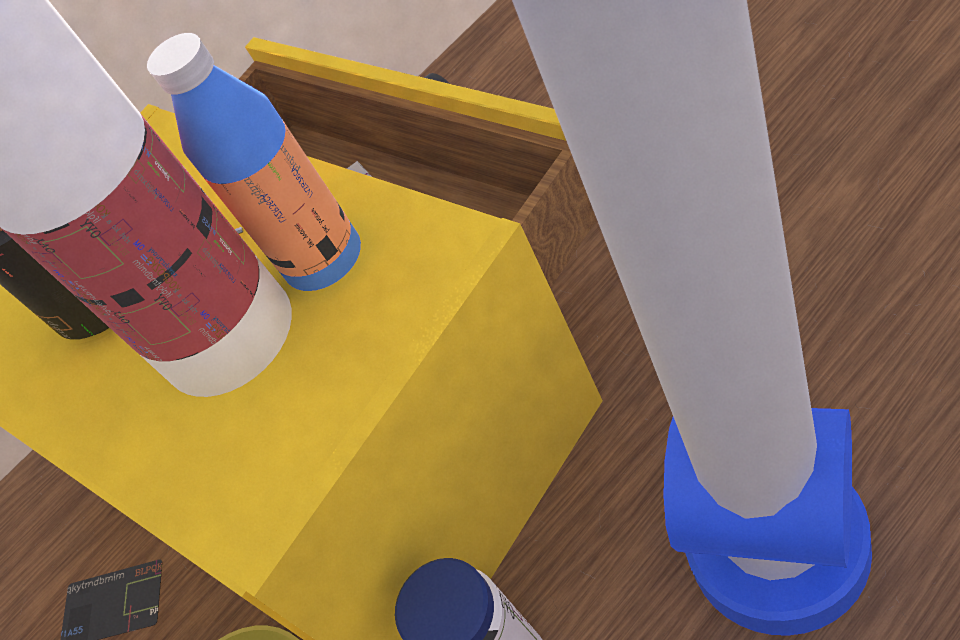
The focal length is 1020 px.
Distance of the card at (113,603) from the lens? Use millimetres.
Approx. 798 millimeters

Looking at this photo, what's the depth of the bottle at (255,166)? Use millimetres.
Approx. 541 millimeters

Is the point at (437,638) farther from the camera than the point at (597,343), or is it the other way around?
The point at (597,343)

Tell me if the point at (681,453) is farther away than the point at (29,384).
No

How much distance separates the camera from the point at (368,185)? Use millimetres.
Approx. 660 millimeters

